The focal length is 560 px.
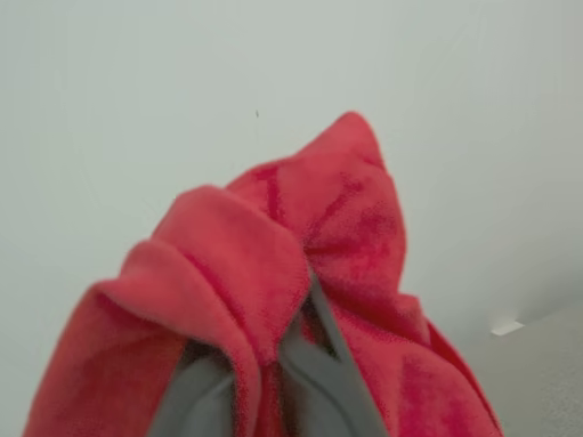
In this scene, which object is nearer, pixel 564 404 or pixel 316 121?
pixel 564 404

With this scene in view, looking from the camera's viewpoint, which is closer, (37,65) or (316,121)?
(37,65)

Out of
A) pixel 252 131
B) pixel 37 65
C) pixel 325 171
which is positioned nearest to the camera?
pixel 325 171

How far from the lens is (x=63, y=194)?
54.2 centimetres

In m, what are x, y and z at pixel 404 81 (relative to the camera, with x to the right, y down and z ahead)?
(0.156, -0.190, 0.792)

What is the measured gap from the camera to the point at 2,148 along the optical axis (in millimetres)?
498

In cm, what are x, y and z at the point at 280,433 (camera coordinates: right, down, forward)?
(-0.2, 3.4, 8.7)

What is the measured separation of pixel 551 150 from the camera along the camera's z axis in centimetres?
106.7

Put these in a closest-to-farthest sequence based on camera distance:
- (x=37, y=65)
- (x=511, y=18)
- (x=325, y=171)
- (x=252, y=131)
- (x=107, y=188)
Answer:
(x=325, y=171) → (x=37, y=65) → (x=107, y=188) → (x=252, y=131) → (x=511, y=18)

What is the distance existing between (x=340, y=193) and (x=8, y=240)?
501 millimetres

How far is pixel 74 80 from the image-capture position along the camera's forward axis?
20.60 inches

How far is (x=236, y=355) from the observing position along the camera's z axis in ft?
0.26

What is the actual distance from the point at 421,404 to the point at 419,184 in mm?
778

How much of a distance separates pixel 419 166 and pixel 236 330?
0.80 meters

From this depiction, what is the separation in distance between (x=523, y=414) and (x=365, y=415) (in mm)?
536

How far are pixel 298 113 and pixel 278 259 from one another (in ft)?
2.04

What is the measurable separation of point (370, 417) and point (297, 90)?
0.64m

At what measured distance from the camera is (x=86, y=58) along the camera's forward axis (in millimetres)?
526

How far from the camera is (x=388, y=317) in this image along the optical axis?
112 millimetres

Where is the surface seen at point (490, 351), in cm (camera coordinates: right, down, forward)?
(22.9, 15.5, 65.9)

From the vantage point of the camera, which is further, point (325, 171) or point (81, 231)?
point (81, 231)

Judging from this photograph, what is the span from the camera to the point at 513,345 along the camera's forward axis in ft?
2.20

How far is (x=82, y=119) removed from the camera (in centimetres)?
53.7
